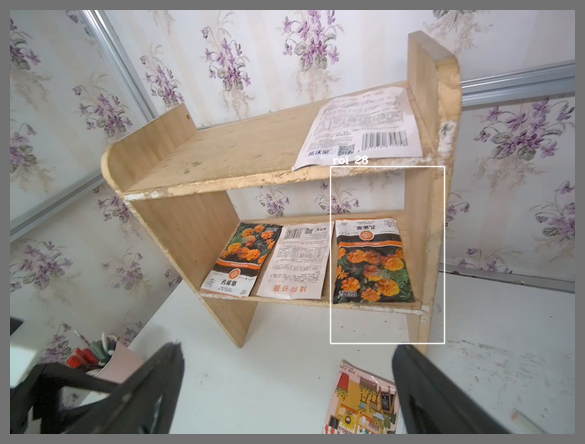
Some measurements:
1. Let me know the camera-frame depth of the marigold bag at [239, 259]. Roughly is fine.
478 mm.
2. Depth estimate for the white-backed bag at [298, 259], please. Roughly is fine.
437 mm.
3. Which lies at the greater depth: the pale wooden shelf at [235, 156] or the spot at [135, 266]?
The spot at [135, 266].
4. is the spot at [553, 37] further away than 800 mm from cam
No.
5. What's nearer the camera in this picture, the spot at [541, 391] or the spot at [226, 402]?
The spot at [541, 391].
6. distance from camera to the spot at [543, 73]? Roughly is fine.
341 mm.
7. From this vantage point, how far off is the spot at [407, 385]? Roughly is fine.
88 mm.
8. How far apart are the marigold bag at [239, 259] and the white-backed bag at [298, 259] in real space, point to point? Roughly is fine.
127 mm.
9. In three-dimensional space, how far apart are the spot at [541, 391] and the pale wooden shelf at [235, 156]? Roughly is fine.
583 mm.
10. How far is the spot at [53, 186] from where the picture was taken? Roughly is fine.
543 mm.
